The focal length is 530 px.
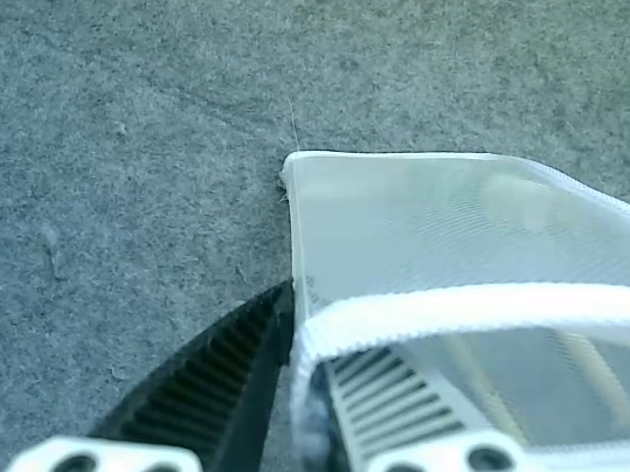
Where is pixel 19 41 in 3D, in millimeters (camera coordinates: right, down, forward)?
(-162, -106, 286)

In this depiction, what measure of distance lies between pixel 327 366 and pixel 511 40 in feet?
0.85

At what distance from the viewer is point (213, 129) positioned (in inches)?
11.32

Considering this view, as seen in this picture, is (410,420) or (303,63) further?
(303,63)

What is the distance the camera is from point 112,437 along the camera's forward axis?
83 mm

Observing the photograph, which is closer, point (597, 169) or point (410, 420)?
point (410, 420)

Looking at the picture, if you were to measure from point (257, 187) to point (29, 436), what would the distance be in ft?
0.57

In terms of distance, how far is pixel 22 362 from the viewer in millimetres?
278

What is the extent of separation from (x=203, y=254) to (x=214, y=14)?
133 mm

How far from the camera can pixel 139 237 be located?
0.28 meters

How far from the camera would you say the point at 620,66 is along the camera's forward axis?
296mm

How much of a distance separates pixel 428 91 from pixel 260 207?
0.11m

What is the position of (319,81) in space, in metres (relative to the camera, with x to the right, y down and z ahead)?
(0.003, -0.086, 0.291)

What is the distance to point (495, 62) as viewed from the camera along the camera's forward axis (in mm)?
294

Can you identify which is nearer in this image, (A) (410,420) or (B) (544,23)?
(A) (410,420)

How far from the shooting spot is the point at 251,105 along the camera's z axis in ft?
0.95

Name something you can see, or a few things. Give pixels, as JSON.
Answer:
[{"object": "pouch", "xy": [463, 243]}]

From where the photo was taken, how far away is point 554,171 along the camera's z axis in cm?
29.2
